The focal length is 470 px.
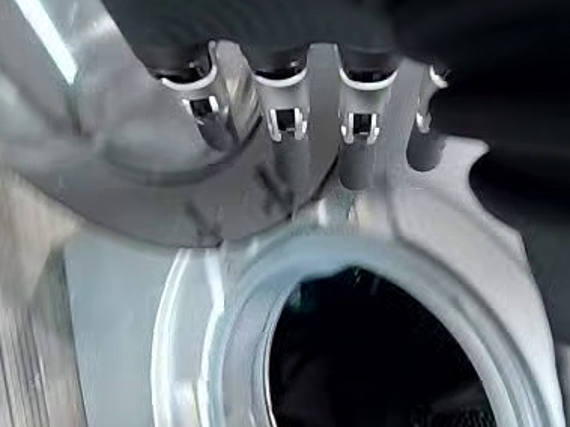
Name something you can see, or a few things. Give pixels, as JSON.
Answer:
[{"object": "door", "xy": [39, 77]}]

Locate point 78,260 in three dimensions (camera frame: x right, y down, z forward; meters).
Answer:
(-0.248, 0.060, 0.615)

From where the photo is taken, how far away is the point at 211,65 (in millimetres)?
130

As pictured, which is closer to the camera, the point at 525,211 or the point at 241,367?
the point at 525,211

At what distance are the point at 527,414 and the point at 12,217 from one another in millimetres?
614

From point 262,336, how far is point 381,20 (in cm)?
44.5

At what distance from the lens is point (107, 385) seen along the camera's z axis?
22.56 inches

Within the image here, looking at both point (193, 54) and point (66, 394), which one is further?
point (66, 394)

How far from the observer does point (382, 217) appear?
1.142 feet

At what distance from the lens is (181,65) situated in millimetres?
117

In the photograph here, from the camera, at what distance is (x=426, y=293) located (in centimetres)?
32.6

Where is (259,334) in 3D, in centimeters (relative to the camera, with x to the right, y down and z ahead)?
(-2.5, 12.5, 48.4)

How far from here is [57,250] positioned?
65.5 cm

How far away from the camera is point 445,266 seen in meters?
0.314

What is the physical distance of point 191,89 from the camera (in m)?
0.141

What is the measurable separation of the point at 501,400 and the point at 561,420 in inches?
1.47

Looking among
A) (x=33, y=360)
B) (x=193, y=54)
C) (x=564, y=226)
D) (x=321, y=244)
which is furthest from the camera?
(x=33, y=360)

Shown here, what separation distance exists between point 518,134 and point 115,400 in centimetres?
59.5
